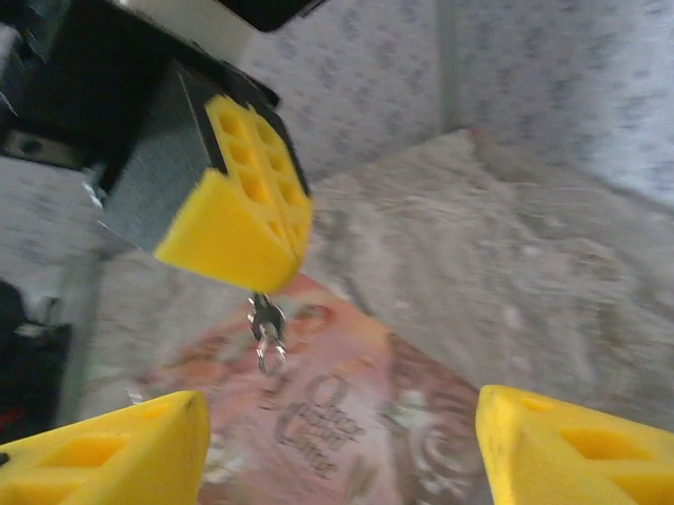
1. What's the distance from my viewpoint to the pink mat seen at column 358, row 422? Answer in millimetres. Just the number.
270
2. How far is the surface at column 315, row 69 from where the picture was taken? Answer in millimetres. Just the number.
720
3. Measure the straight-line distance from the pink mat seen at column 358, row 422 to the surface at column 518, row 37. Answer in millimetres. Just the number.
631
